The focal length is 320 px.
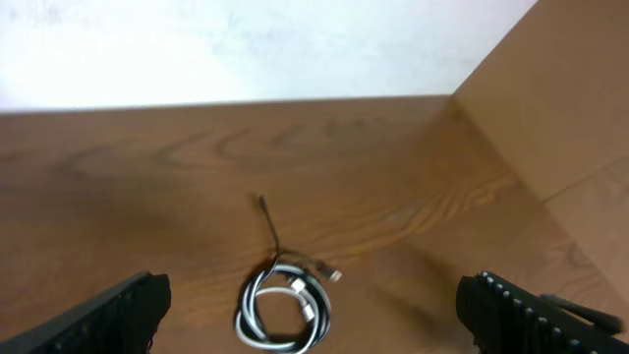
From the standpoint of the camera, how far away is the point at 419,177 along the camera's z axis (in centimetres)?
70.6

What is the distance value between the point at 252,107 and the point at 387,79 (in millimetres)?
355

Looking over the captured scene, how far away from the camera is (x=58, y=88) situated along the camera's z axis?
0.424m

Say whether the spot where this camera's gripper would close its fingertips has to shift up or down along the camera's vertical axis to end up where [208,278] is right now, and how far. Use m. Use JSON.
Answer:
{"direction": "down", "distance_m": 0.095}

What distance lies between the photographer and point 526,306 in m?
0.072

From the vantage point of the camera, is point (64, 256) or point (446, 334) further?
point (446, 334)

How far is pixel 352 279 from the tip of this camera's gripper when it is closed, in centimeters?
41.6

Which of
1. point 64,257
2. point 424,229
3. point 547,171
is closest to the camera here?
point 64,257

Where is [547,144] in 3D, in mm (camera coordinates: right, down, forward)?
(610, -88, 835)

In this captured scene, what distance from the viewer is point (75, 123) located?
448 mm

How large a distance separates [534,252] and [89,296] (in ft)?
2.744

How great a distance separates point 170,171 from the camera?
46.8 cm

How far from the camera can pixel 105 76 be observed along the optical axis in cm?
44.0

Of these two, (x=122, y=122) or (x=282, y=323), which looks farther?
(x=122, y=122)

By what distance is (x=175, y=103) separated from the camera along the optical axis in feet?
1.768

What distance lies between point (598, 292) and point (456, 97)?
624 millimetres

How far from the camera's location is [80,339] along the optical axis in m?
0.064

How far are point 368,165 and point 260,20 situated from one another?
1.103 feet

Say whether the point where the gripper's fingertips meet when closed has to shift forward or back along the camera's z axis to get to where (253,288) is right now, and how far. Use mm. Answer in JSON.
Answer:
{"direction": "forward", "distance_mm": 308}

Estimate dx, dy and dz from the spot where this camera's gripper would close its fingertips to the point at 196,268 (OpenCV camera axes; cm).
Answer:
(-15.2, 8.3, 30.9)

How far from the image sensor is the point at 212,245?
431 mm

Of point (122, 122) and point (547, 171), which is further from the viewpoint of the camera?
point (547, 171)

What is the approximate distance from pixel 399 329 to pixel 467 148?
0.583 m

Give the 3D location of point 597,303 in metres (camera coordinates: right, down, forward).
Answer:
(0.631, 0.283, 0.712)

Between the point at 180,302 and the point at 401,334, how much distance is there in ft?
1.026

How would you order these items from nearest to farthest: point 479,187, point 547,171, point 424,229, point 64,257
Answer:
1. point 64,257
2. point 424,229
3. point 479,187
4. point 547,171

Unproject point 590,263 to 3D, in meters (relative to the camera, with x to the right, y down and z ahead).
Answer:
(0.691, 0.216, 0.798)
